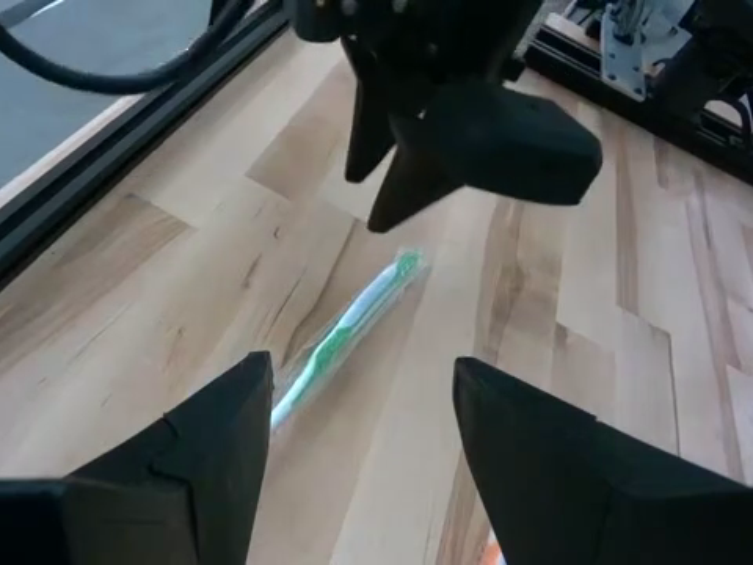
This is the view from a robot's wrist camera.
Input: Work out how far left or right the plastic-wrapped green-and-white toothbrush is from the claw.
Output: right: 0.034 metres
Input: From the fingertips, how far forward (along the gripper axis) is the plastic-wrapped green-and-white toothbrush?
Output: 0.188 metres
